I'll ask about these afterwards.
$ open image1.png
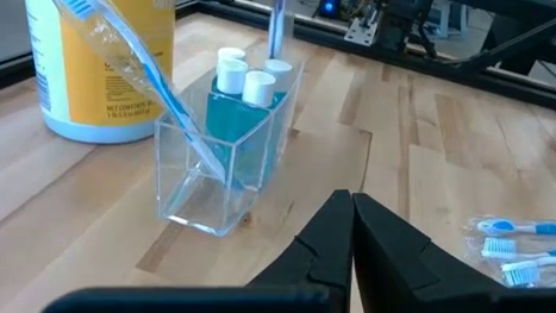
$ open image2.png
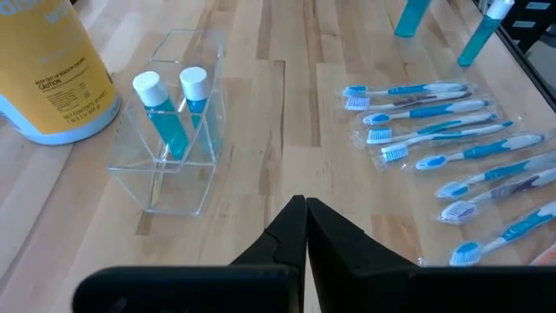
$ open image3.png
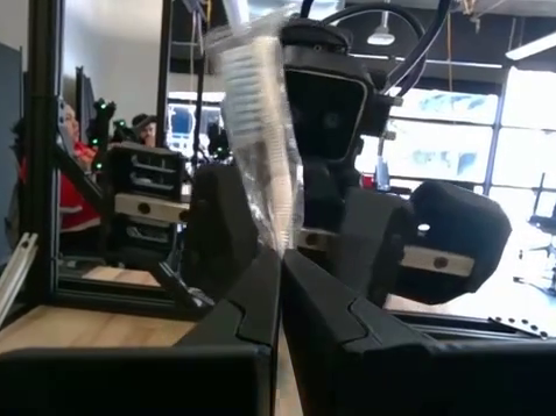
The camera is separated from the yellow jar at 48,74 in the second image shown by 244 millimetres.
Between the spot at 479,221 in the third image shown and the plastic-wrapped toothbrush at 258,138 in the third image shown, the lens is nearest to the plastic-wrapped toothbrush at 258,138 in the third image shown.
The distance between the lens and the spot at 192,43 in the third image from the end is 587 millimetres.
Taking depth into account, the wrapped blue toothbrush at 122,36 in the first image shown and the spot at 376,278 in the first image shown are 202 millimetres apart.
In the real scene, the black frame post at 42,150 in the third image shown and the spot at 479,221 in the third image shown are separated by 524 millimetres, point to point.
